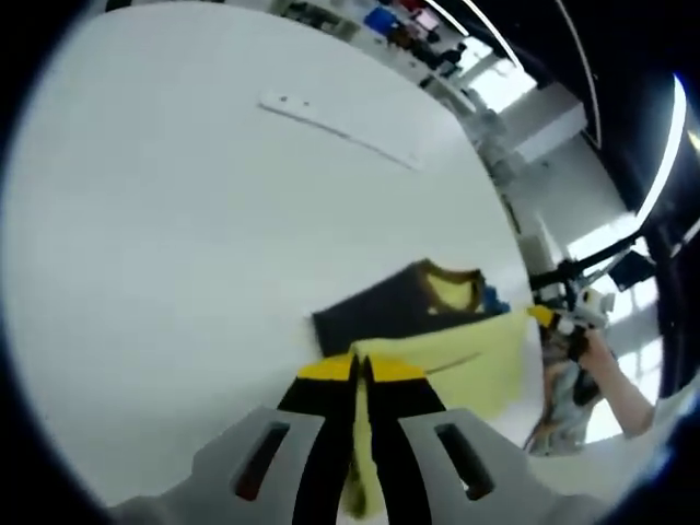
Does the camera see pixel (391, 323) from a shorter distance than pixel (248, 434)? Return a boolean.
false

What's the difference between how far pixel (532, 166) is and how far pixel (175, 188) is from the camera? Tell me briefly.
335.7 cm, approximately.

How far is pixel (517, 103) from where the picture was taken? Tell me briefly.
About 289.6 cm from the camera.

